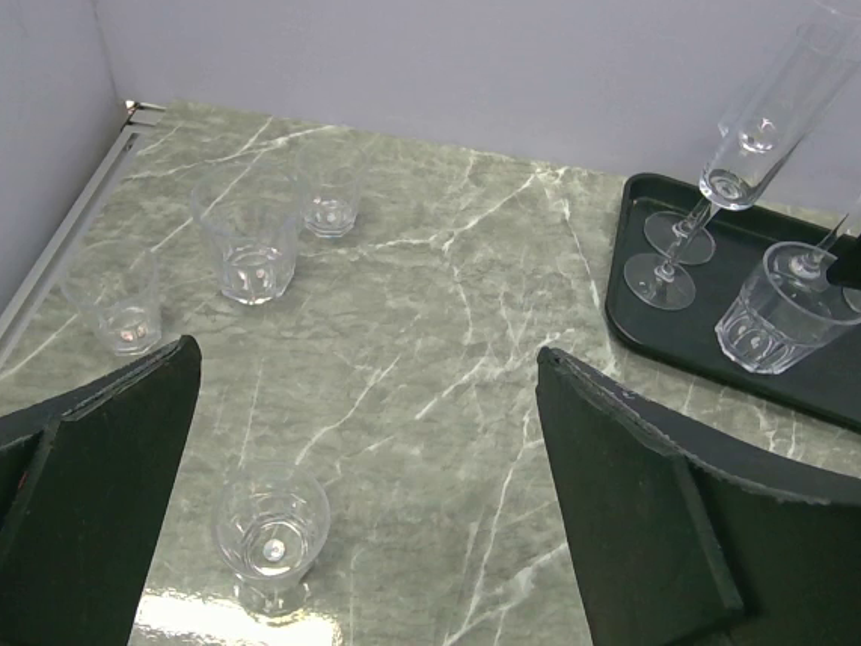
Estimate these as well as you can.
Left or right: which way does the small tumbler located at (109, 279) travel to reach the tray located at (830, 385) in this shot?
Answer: Right
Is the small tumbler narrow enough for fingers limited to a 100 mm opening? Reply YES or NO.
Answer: YES
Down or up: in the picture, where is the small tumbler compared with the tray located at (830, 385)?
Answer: Up
